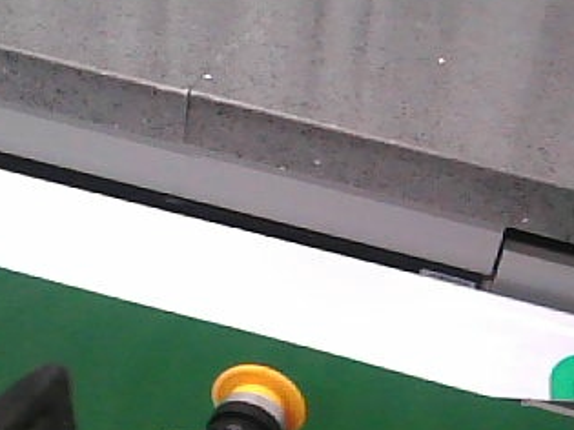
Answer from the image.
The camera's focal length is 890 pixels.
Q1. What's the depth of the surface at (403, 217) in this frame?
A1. Approximately 56.3 cm.

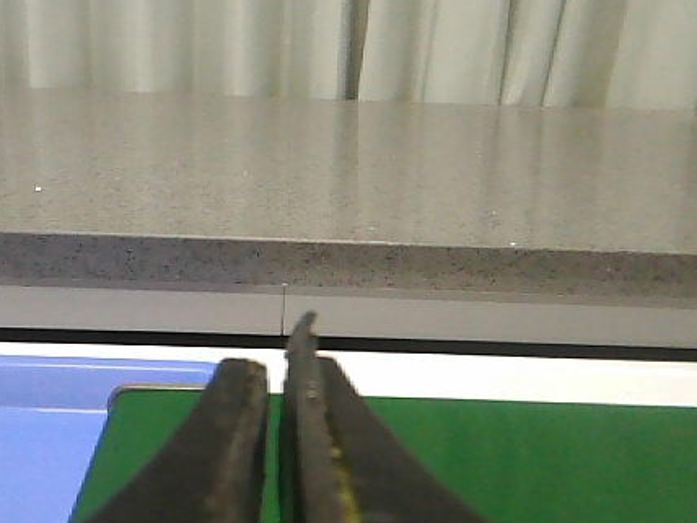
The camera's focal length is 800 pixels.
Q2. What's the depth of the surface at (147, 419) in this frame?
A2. Approximately 42.0 cm.

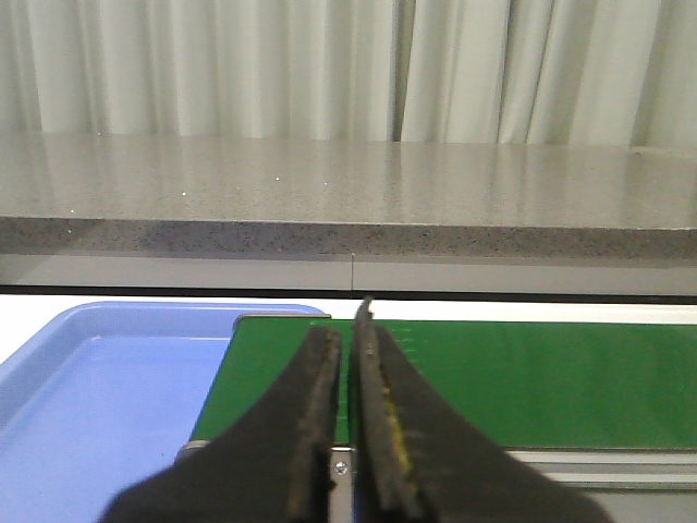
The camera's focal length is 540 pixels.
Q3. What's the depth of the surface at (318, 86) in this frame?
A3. Approximately 103.5 cm.

